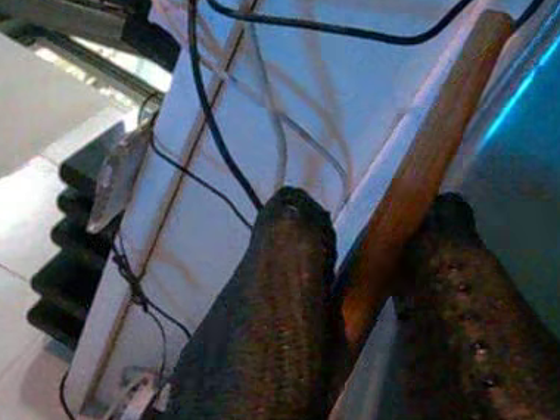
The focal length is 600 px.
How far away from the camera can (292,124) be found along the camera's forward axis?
0.511m

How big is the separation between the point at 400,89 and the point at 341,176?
0.100m

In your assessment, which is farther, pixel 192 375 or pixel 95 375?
pixel 95 375

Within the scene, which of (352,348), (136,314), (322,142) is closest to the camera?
(352,348)

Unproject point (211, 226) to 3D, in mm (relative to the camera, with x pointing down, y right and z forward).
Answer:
(15, -70, 616)

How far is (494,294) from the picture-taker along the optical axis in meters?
0.070

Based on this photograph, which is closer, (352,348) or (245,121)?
(352,348)

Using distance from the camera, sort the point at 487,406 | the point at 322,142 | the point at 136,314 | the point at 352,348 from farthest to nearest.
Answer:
the point at 136,314
the point at 322,142
the point at 352,348
the point at 487,406

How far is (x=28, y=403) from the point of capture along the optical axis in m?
0.924

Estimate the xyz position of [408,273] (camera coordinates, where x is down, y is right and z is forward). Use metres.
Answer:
(0.009, 0.018, 0.081)

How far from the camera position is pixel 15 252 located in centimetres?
106.0

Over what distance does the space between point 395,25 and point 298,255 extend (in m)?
0.402

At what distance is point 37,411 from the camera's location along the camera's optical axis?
3.019 feet

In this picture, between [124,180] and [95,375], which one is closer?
[124,180]

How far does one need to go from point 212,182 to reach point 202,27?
154mm

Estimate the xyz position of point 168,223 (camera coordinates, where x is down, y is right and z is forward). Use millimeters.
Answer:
(13, -116, 629)

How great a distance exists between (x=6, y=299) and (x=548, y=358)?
106.6 cm

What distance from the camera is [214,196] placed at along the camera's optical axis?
58.3cm

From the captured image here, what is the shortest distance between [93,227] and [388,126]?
306 millimetres

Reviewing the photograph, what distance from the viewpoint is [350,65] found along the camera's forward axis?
0.473m

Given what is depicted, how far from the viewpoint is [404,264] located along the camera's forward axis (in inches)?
3.30

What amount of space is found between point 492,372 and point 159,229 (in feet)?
1.952

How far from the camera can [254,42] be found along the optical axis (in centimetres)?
43.0
